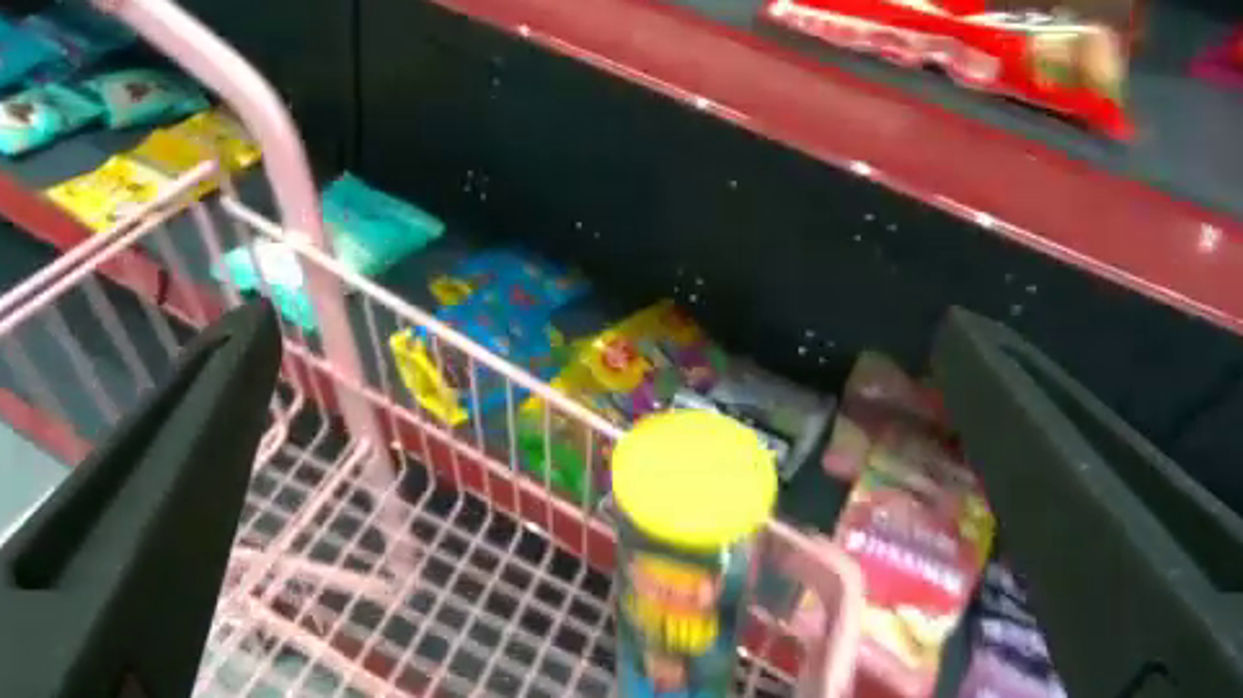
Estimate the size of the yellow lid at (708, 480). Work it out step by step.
Actual span ≈ 6.8 cm
Edges: (613, 480), (776, 480)
Span in the image = 776 - 613 = 163 px
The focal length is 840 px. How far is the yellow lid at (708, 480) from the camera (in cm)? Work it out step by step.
Depth = focal length * actual span / span in the image = 840 * 6.8 / 163 = 35.0 cm
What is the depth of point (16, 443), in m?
1.43
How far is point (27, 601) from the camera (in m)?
0.08
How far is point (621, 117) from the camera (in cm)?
80.4
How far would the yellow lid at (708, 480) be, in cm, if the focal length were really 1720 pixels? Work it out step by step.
Depth = focal length * actual span / span in the image = 1720 * 6.8 / 163 = 71.8 cm
